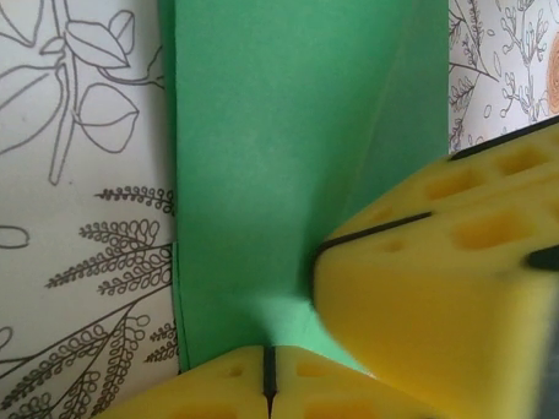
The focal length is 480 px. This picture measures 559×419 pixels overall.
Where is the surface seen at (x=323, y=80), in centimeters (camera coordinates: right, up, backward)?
(0.8, 2.4, -8.7)

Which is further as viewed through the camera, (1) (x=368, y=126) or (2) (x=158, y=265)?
(1) (x=368, y=126)

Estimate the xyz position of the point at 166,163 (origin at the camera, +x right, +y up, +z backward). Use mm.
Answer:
(-18, 7, -74)

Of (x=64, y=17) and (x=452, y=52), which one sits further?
(x=452, y=52)

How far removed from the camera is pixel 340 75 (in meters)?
0.090

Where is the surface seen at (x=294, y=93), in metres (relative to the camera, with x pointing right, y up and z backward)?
(0.003, 0.020, -0.082)

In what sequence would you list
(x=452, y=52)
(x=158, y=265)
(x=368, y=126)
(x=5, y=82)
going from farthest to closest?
(x=452, y=52) > (x=368, y=126) > (x=158, y=265) > (x=5, y=82)

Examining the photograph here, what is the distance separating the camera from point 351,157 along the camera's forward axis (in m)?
0.100

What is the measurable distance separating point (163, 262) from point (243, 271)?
15mm

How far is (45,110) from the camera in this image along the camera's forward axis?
60 mm

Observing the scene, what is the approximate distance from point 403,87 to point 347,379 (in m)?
0.074

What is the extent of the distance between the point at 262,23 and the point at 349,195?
43mm

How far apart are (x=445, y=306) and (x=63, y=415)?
2.21 inches

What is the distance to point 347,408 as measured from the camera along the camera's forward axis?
71 millimetres

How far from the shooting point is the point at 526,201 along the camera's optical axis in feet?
0.232

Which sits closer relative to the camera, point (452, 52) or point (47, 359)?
point (47, 359)

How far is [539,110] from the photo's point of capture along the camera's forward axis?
0.706 feet

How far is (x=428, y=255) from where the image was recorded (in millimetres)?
70

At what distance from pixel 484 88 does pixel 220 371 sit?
13.5cm

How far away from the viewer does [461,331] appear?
0.213 ft

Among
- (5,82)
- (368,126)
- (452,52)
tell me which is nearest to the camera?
(5,82)

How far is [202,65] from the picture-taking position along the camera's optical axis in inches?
2.82

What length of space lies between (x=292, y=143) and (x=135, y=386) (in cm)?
4.8
